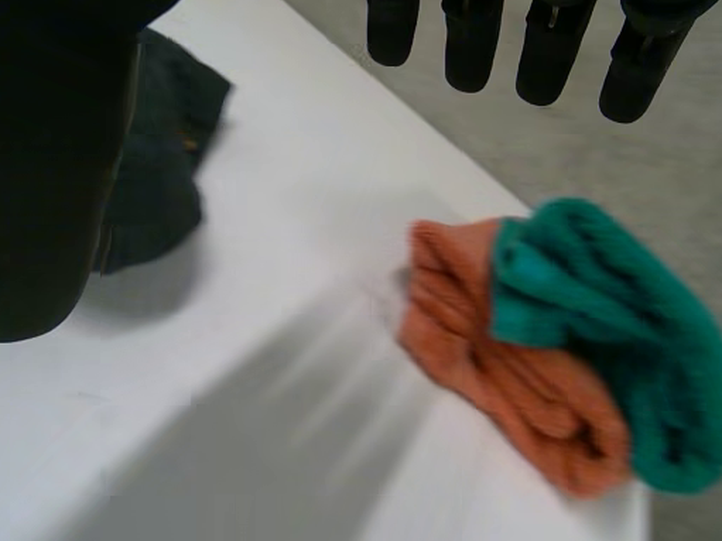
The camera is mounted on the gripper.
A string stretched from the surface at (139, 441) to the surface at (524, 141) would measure 58 cm.
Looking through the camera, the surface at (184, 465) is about 22 cm away.
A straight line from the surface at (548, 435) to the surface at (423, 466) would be 9 cm long.
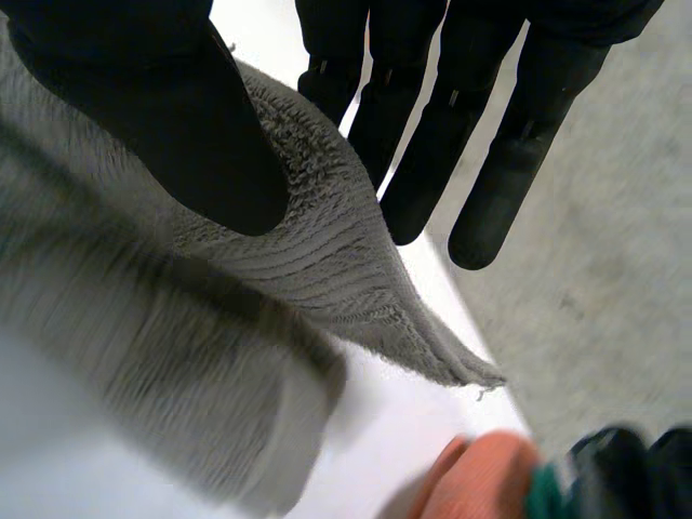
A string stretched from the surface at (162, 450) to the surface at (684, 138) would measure 51 cm.
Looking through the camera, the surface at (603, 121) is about 44 cm away.
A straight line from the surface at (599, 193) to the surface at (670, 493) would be 35 cm long.
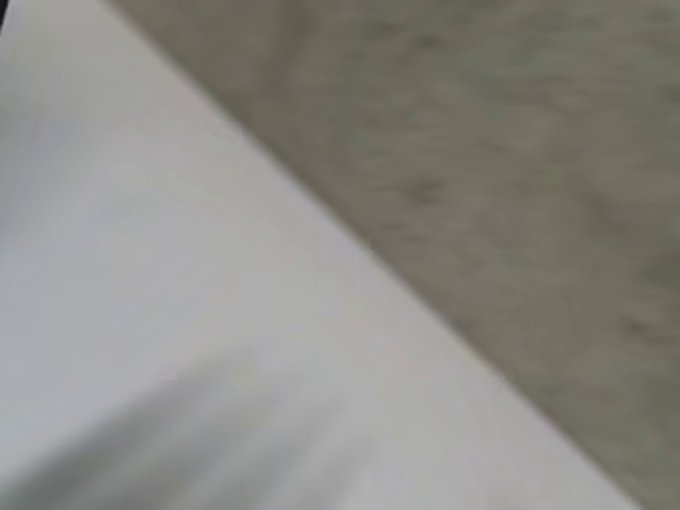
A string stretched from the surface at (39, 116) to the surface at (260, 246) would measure 16 cm.
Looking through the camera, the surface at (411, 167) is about 67 cm away.
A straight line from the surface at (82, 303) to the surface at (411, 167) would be 36 cm long.
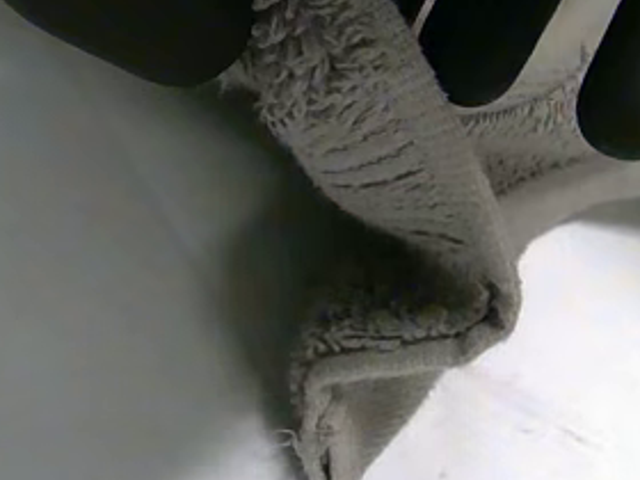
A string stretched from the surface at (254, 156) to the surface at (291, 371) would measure 5 cm.
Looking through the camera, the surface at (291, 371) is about 16 cm away.
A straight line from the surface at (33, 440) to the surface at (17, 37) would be 7 cm long.
